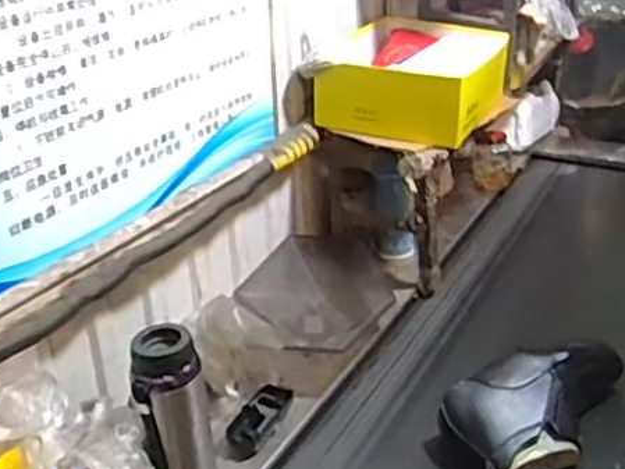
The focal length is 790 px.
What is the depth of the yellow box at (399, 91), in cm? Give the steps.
Edges: (312, 75), (505, 94)
Actual size ≈ 35.9 cm
Size in the image = √((505 − 312)² + (94 − 75)²) = 194 px
Depth = focal length × actual size / size in the image = 790 × 35.9 / 194 = 146.2 cm
